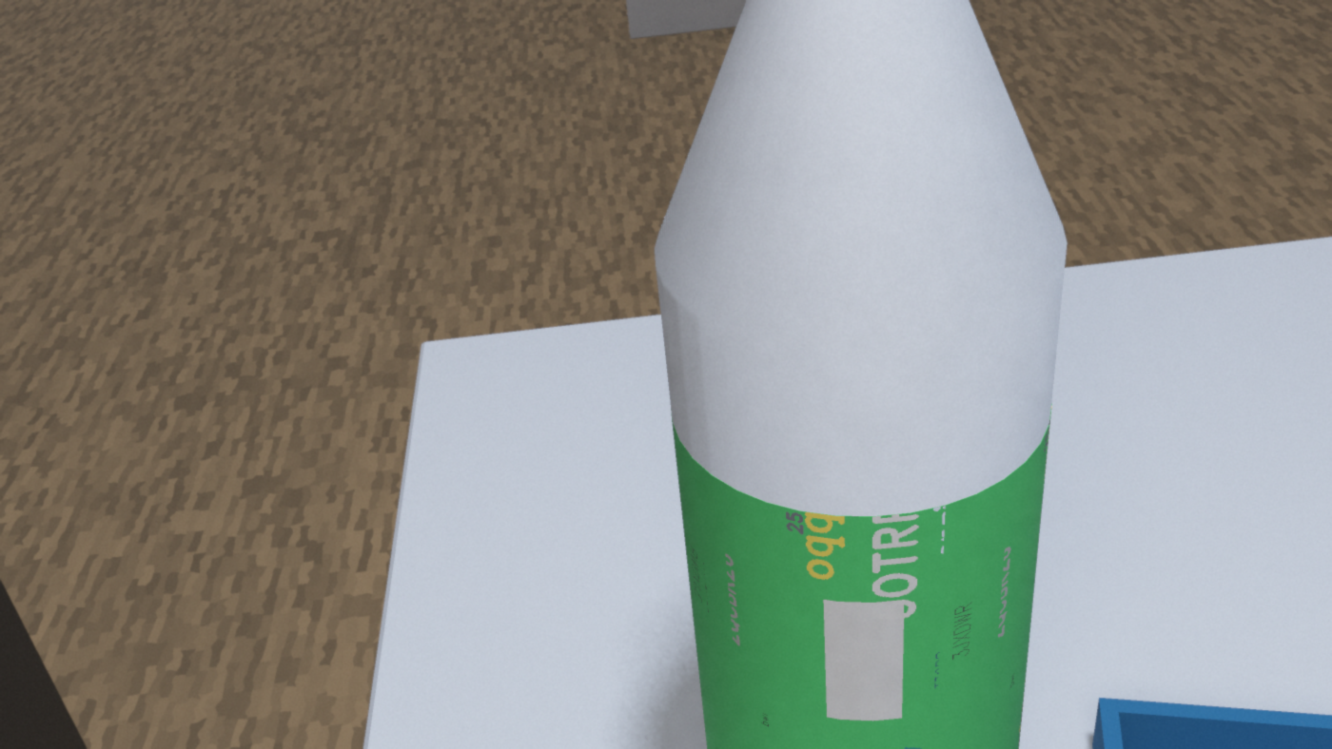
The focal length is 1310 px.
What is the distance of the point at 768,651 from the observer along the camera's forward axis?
265 millimetres

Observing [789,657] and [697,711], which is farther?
[697,711]

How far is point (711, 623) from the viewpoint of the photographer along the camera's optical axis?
0.278 metres

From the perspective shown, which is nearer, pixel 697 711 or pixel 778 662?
pixel 778 662

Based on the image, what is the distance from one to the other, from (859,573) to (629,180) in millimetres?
2598

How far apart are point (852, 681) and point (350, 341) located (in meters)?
2.186

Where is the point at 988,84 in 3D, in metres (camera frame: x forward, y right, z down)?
(0.217, 0.053, -0.048)

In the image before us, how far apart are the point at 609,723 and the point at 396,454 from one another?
172.1 centimetres

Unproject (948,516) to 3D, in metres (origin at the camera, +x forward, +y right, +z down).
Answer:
(0.238, 0.051, 0.026)

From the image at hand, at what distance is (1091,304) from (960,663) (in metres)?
0.333

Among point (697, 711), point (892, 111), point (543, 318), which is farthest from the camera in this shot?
point (543, 318)

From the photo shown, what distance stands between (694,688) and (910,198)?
231 millimetres

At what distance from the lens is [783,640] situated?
26.0cm

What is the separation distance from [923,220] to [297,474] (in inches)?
76.53

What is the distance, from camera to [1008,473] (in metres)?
0.241

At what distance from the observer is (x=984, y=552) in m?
0.248

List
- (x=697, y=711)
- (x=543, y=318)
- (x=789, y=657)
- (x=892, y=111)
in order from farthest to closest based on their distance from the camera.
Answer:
(x=543, y=318) > (x=697, y=711) > (x=789, y=657) > (x=892, y=111)

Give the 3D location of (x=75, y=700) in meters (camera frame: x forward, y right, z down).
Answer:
(1.691, -0.760, 0.421)

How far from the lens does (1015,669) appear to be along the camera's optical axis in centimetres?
28.0

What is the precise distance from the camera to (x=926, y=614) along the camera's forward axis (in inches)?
9.87

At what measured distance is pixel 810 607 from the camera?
9.91 inches

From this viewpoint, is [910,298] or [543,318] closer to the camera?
[910,298]

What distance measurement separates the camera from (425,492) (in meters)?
0.494
